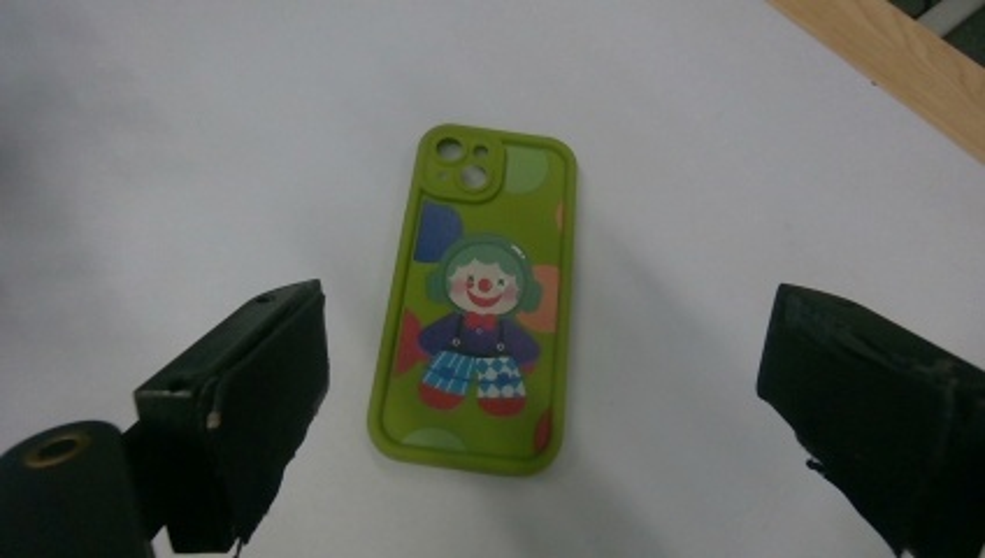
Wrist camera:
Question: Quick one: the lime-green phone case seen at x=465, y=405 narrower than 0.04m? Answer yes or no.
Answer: no

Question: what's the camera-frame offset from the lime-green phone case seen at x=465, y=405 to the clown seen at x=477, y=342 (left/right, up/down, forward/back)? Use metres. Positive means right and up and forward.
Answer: (0.004, 0.023, 0.009)

